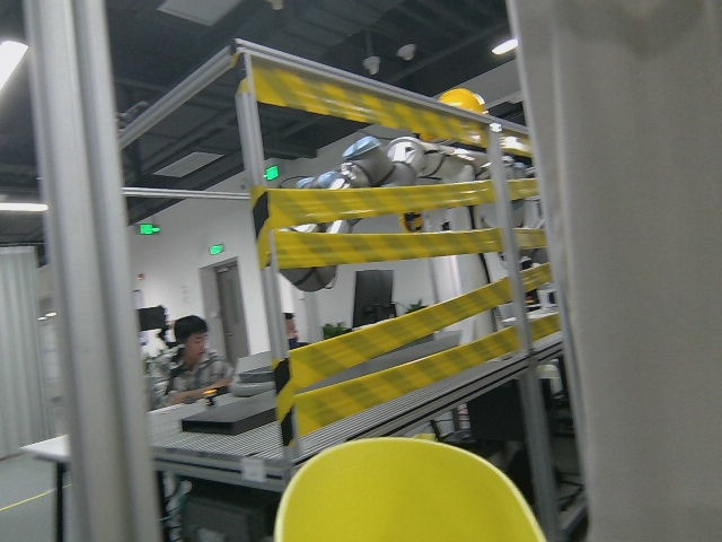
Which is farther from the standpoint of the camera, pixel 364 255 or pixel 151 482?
pixel 364 255

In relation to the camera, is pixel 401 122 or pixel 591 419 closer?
pixel 591 419

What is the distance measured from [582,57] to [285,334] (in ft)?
2.504

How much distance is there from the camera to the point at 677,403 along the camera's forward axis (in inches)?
24.19

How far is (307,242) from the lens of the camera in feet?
4.111

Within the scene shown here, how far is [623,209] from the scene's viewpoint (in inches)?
24.93

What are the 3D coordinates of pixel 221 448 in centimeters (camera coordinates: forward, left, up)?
(131.8, 35.1, -44.2)

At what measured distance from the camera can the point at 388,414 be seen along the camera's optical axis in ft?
4.446

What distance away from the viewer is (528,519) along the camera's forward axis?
0.189 m

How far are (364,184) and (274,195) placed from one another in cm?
53.2

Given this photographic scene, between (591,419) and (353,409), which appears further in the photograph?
(353,409)

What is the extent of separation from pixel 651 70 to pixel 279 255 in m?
0.794

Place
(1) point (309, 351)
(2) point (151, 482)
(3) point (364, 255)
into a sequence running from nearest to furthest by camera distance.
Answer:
1. (2) point (151, 482)
2. (1) point (309, 351)
3. (3) point (364, 255)

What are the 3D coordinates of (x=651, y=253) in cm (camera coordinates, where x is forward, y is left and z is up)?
(62.4, -34.6, 2.3)

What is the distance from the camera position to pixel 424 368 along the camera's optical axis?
1.539 meters

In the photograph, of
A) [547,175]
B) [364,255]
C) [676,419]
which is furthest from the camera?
[364,255]

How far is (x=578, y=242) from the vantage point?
0.651m

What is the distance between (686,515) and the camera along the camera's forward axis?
60.9 cm

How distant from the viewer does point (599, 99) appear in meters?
0.648

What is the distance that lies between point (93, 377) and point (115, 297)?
0.041 metres

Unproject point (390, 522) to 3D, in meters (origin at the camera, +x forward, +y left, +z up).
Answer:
(0.213, -0.012, -0.101)

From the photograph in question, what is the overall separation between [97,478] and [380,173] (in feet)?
4.921

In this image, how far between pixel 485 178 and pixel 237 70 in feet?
4.177
